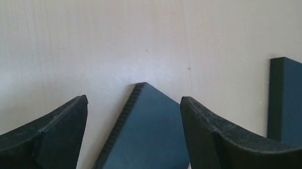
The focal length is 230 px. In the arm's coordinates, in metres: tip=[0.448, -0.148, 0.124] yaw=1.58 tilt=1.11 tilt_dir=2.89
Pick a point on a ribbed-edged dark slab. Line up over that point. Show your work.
Ribbed-edged dark slab: pixel (141, 160)
Spot straight below the gripper: (91, 105)
Error right in the picture ~ 0.048 m
Error up in the picture ~ -0.058 m
Picture right, in the arm's axes = (cos(yaw), sin(yaw)) = (cos(1.58), sin(1.58)) = (-0.009, 1.000)
Picture up, in the arm's axes = (-sin(yaw), cos(yaw)) = (-1.000, -0.009)
Move = error right * picture right + error up * picture up = 0.048 * (-0.009, 1.000) + (-0.058) * (-1.000, -0.009) = (0.058, 0.049) m
Goal = tip + move = (0.448, -0.148) + (0.058, 0.049) = (0.506, -0.099) m
Length of the move = sqrt(0.058**2 + 0.049**2) = 0.076 m
Lined up to begin with (within 0.02 m)? 0.076 >= 0.02, so no
